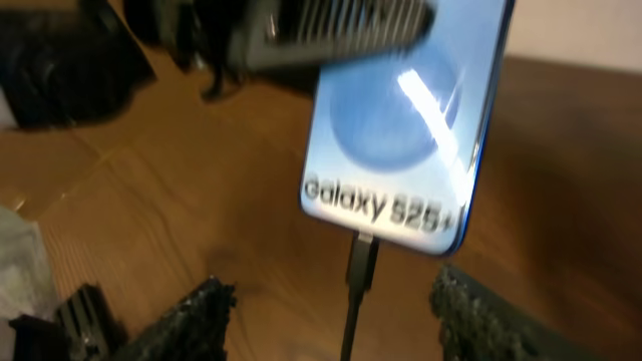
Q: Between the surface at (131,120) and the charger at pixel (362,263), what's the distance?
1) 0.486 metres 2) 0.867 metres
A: 2
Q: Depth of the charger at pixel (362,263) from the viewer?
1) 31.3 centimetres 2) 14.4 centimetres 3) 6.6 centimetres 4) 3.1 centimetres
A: 2
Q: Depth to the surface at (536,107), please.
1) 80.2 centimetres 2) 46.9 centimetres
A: 2
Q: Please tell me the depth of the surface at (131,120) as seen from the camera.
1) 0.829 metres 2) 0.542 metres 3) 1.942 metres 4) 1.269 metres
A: 1
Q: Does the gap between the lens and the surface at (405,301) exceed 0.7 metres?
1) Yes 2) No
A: 2
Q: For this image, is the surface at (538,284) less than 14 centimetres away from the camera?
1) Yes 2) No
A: 2
